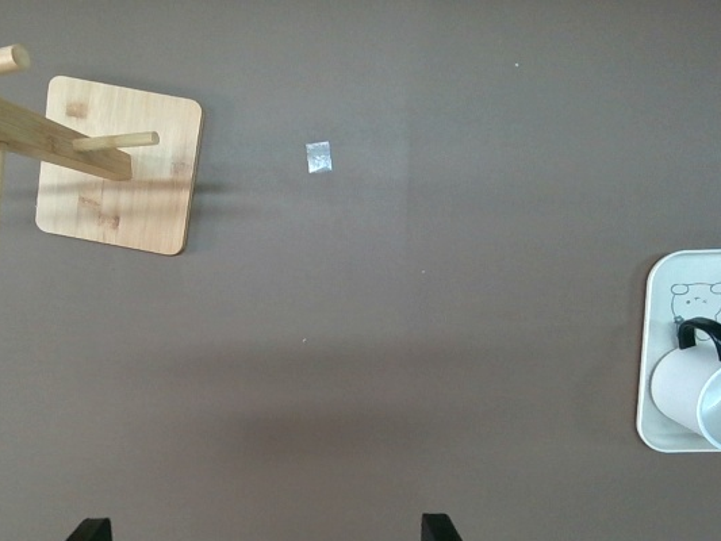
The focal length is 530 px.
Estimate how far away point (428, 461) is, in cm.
58.9
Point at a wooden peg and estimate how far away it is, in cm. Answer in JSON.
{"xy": [146, 138], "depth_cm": 38.7}
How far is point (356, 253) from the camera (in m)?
0.556
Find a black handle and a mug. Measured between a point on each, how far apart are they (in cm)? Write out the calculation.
Black handle: at (712, 327), depth ≈ 49.0 cm
Mug: at (691, 382), depth ≈ 49.8 cm
Offset across the image ≈ 5.3 cm
Depth offset = 49.8 − 49.0 = 0.8 cm
Straight-line distance = √(offset across the image² + depth offset²) = √(5.3² + 0.8²) = 5.4 cm
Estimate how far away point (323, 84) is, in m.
0.530
